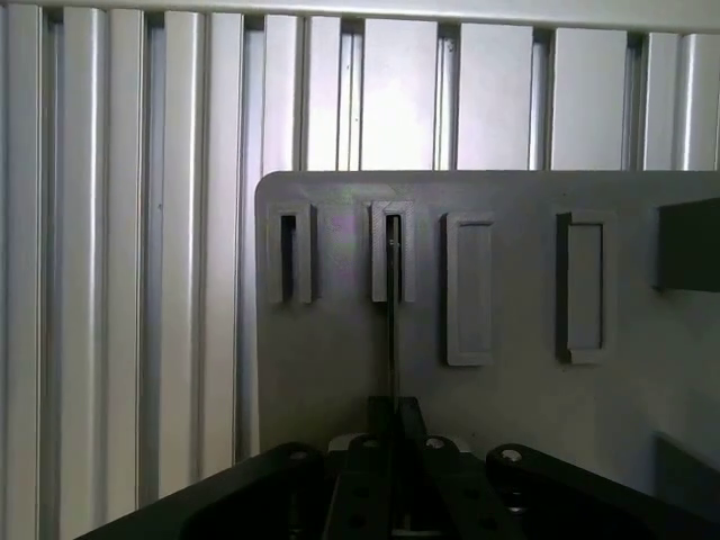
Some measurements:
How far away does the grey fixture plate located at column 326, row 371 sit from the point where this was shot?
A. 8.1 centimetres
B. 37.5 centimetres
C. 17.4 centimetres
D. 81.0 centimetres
C.
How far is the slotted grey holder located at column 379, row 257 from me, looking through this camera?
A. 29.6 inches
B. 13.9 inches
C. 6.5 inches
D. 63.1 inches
C.
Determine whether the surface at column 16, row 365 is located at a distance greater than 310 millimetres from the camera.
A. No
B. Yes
A.
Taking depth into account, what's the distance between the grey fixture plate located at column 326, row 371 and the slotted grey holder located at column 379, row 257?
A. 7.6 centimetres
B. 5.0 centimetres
B.
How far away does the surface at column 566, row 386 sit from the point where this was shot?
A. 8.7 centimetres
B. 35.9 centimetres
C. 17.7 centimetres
C.
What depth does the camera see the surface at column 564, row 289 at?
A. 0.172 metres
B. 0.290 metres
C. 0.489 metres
A.
